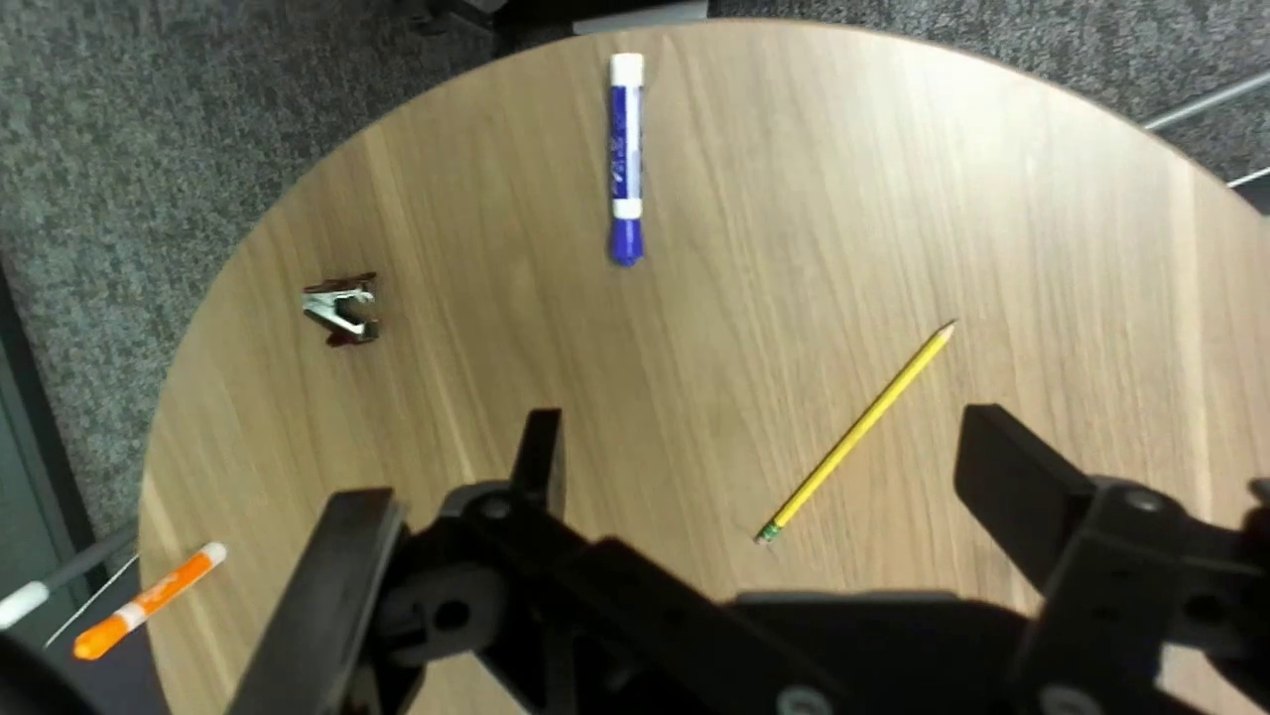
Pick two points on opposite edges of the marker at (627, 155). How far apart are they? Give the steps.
Physical size: about 12.5 cm
Edges: (627, 53), (627, 266)
Size in the image = 266 - 53 = 213 px
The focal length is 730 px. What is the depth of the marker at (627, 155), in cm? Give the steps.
Distance = focal length * physical size / size in the image = 730 * 12.5 / 213 = 42.8 cm
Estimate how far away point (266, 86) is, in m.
1.270
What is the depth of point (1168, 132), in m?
1.050
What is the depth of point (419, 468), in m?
0.524
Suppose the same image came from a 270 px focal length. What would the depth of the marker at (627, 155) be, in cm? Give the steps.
Distance = focal length * physical size / size in the image = 270 * 12.5 / 213 = 15.8 cm
